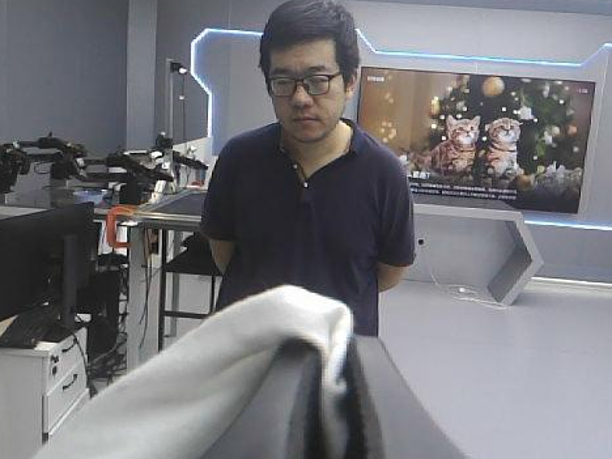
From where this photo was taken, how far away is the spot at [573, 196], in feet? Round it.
about 18 feet

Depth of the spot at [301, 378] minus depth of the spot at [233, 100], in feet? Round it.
about -19 feet

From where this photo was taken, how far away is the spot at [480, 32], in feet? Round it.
about 18 feet

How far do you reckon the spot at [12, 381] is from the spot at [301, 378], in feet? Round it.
about 8 feet

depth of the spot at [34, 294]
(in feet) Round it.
about 8 feet

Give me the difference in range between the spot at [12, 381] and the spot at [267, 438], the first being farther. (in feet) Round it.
about 7 feet

